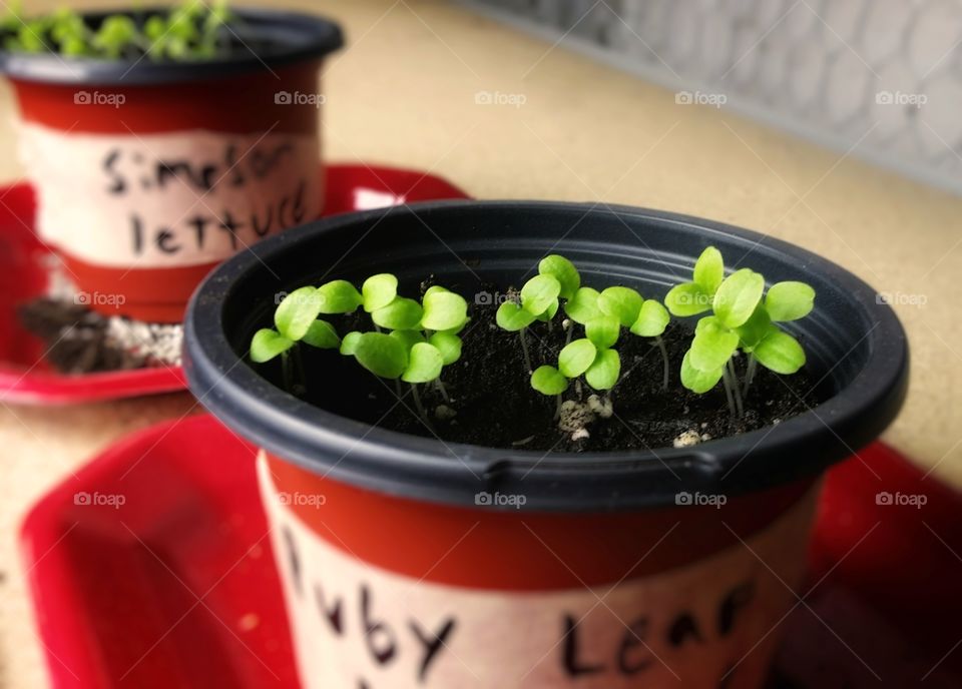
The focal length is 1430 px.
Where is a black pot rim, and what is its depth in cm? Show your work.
Pixel: (520, 466)
Edge pixels: (194, 391), (896, 411)
Size in pixels = sqrt((896 - 194)^2 + (411 - 391)^2) = 702 px
Real size ≈ 11.8 cm
Depth = focal length * real size / size in pixels = 1430 * 11.8 / 702 = 24.0 cm
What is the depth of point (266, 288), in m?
0.298
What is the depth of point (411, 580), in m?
0.259
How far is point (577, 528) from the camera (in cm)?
24.5
